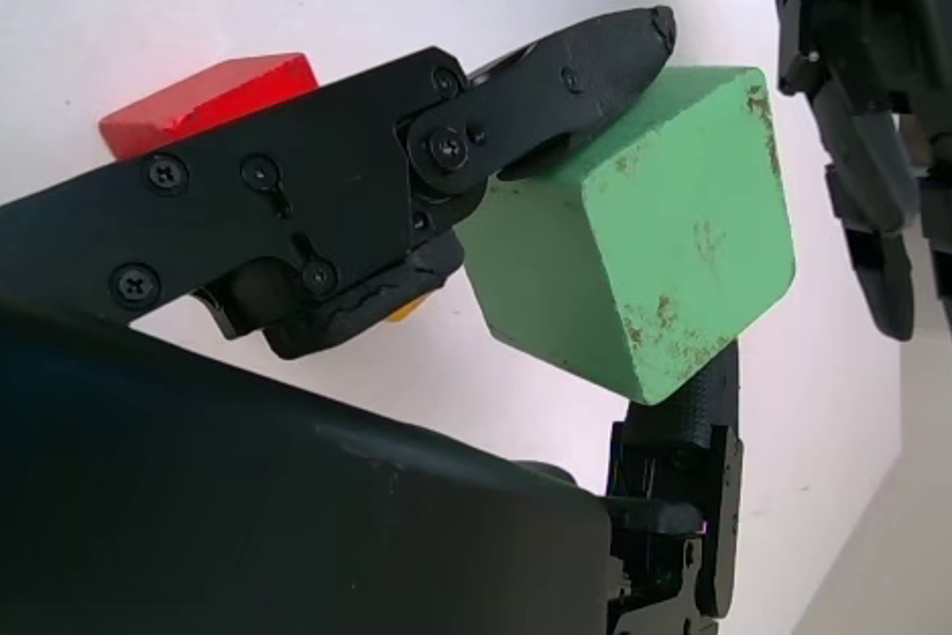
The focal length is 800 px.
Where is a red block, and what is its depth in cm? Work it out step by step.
Position in the image: (208, 104)
Endpoints: (103, 137), (307, 61)
Size in the image = √((307 − 103)² + (137 − 61)²) = 218 px
True size ≈ 6.3 cm
Depth = focal length × true size ÷ size in the image = 800 × 6.3 ÷ 218 = 23.1 cm
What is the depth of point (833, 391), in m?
0.74
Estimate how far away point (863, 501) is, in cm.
85.8
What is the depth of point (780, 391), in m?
0.65
